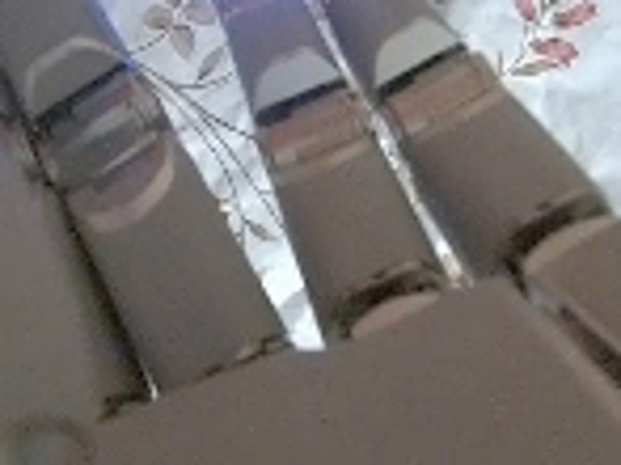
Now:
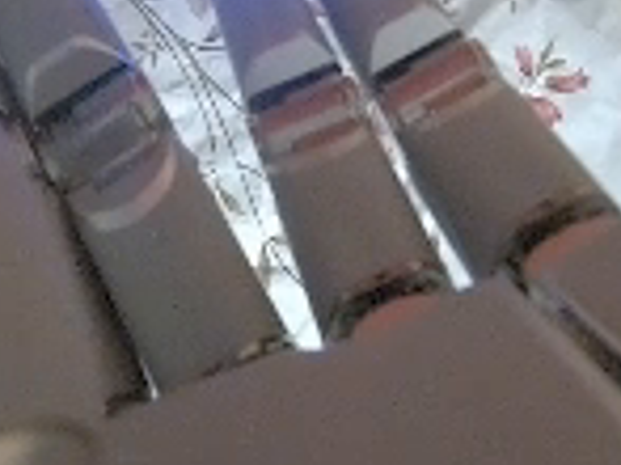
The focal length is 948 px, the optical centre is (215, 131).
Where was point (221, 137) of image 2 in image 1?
[236, 169]
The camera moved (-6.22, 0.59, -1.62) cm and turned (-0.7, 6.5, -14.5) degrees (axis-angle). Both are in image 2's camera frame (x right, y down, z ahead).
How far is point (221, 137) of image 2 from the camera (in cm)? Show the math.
Match in image 1: (236, 169)
Lens distortion: small
Without the rotation = (236, 169) rotated by (0.7, -6.5, 14.5) degrees = (121, 148)
Parallax in x = 121 − 221 = -100 px
Pixels from centre = 121 − 215 = -94 px
Depth = (focal length × move right − pixels from centre × move ahead) ÷ parallax = (948 × (-6.22) − (-94) × (-1.62)) ÷ (-100) = (-5896.56 − 152.28) ÷ (-100) = -6048.84 ÷ (-100) = 60.5 cm
